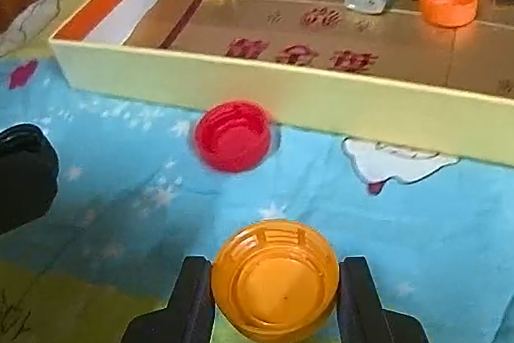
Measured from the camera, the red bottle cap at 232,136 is 21.2 centimetres away.
